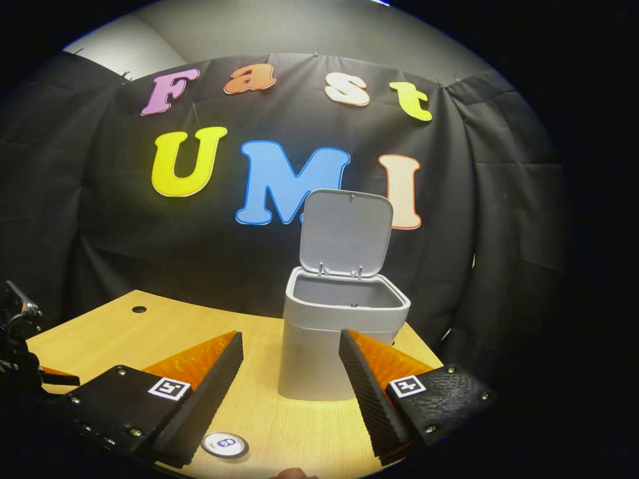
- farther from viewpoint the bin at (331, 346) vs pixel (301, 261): Pixel (301, 261).
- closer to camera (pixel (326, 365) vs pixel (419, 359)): Pixel (326, 365).
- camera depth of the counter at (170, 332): 42.4 centimetres.
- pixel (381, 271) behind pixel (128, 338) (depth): 38.8 centimetres.
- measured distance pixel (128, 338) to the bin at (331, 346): 53.1 centimetres.
